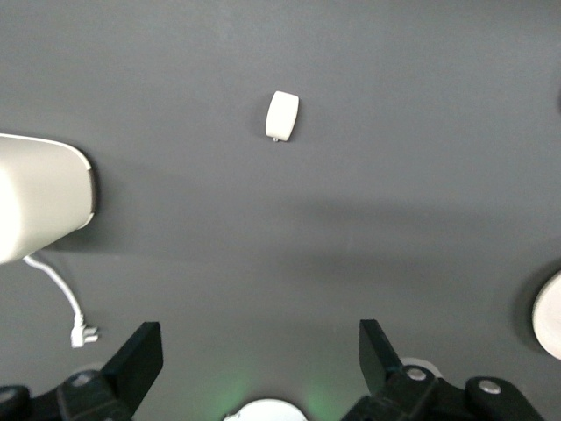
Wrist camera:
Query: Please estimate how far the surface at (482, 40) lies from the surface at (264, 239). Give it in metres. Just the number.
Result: 0.41
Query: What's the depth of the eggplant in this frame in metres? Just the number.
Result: not found
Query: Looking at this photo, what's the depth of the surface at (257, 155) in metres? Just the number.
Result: 0.50
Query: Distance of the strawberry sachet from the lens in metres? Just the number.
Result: no strawberry sachet visible
